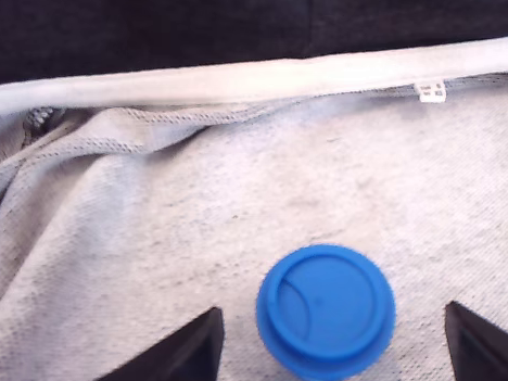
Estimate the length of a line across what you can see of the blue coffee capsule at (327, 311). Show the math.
Physical size: about 3.7 cm
Edge pixels: (278, 360), (375, 264)
Apparent size = sqrt((375 - 278)^2 + (360 - 264)^2) = 136 px
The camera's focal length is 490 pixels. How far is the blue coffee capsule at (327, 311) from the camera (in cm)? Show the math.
Distance = focal length * physical size / apparent size = 490 * 3.7 / 136 = 13.3 cm
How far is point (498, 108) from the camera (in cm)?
22.5
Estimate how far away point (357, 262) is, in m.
0.137
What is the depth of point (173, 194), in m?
0.191
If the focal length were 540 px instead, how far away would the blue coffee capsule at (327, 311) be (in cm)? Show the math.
Distance = focal length * physical size / apparent size = 540 * 3.7 / 136 = 14.7 cm
